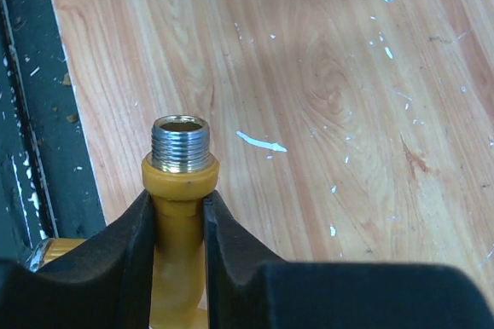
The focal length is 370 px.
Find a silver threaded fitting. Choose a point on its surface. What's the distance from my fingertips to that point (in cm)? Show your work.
Where the fingertips would meet: at (182, 199), depth ≈ 14.9 cm
Silver threaded fitting: at (181, 156), depth ≈ 11.9 cm
Forward = object depth − fingertip depth = 11.9 − 14.9 = -3.0 cm
Right of the fingertips ≈ 0.1 cm
Down from the fingertips ≈ -1.8 cm
Straight-line distance = √(forward² + right² + down²) = √((-3.0)² + 0.1² + (-1.8)²) = 3.5 cm
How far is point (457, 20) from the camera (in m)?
0.247
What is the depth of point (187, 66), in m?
0.246
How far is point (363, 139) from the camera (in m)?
0.238
